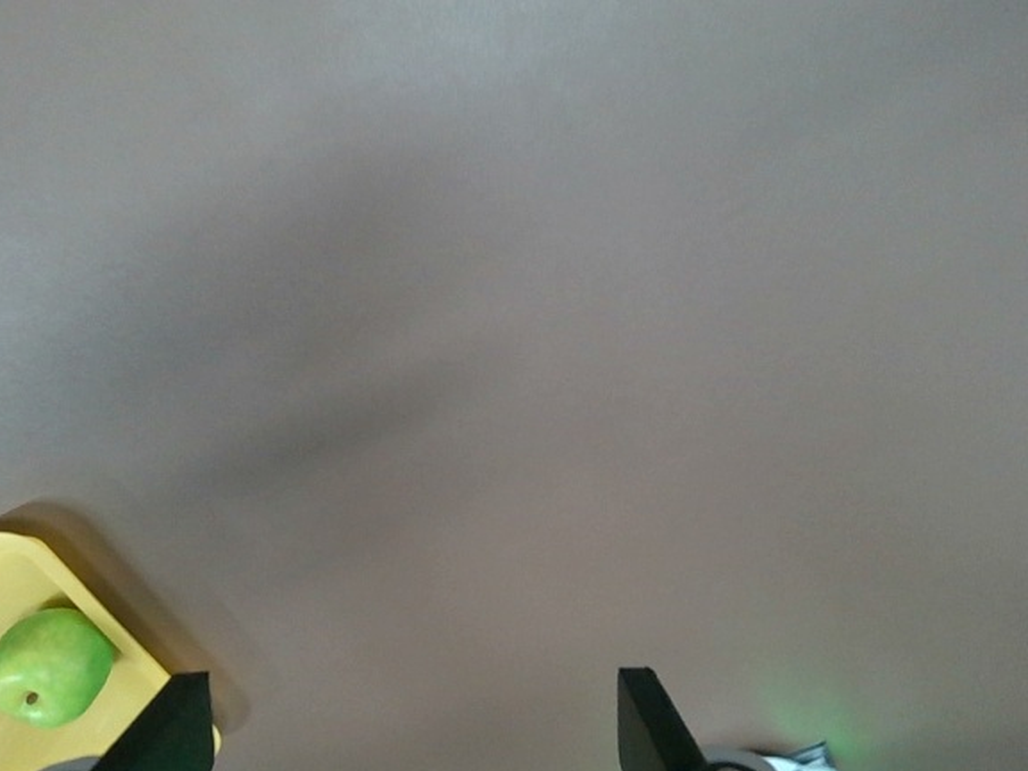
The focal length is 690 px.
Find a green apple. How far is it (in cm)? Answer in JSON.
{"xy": [50, 664], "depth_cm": 47.6}
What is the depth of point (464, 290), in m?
0.441
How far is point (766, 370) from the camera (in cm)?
47.8
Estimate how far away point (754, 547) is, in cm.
54.7
